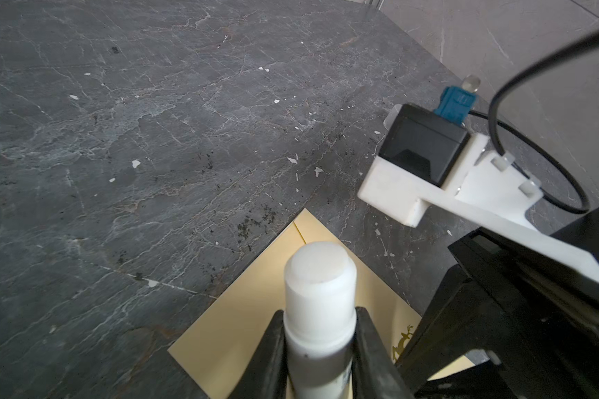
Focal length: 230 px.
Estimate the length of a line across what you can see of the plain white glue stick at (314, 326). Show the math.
True span ~ 2.3 cm
Edges: (284, 326), (354, 327)
Span in the image = sqrt((354 - 284)**2 + (327 - 326)**2) = 70 px
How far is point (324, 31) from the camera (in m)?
0.39
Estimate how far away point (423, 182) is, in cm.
9.9
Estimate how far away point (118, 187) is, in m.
0.14
